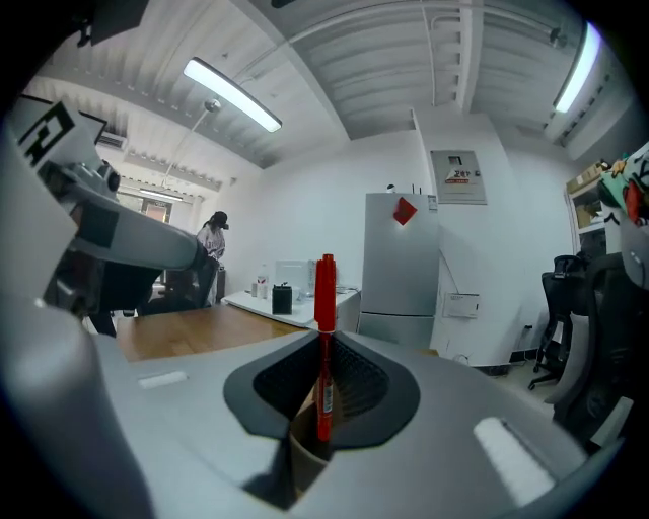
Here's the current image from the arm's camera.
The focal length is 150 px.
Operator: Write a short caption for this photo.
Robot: A gripper's view of an office-like room
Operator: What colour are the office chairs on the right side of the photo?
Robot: Black
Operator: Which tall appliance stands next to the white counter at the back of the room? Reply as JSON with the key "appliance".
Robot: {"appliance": "refrigerator"}
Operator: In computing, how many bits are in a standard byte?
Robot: Eight
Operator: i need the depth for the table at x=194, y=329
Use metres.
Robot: 0.429
